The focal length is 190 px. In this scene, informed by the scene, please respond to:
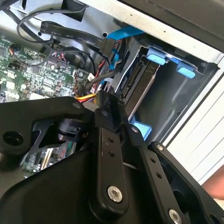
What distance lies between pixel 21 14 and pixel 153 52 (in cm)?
21.9

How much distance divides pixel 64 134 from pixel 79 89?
0.211 meters

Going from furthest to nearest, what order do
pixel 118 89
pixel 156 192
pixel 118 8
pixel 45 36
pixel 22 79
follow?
pixel 22 79 > pixel 45 36 > pixel 118 89 > pixel 118 8 > pixel 156 192

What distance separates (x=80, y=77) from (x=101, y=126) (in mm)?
222

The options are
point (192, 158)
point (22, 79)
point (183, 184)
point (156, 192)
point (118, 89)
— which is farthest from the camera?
point (192, 158)

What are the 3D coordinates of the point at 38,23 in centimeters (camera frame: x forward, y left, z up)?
(27.7, 11.3, 13.7)

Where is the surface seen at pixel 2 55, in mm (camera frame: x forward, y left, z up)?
(289, 177, 92)

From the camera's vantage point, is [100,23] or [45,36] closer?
[100,23]

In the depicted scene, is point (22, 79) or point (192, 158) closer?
point (22, 79)

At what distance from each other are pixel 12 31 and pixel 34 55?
49 mm

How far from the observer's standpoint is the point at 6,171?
0.210 feet

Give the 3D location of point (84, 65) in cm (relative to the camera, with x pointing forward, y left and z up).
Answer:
(30.9, 4.6, 7.8)

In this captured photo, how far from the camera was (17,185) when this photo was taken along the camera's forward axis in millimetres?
60

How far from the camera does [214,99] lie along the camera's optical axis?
1.212 ft

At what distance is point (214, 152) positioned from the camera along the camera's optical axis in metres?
0.448

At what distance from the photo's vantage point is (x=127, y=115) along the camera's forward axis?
0.202m

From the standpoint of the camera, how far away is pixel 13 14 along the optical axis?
260 mm

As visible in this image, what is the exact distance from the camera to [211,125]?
0.404 meters

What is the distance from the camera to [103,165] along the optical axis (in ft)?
0.251

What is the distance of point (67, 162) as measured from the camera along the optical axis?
0.079m

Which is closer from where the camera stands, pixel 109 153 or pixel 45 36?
pixel 109 153

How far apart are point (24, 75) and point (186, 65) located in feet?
0.844

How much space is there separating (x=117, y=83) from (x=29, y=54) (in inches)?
7.19
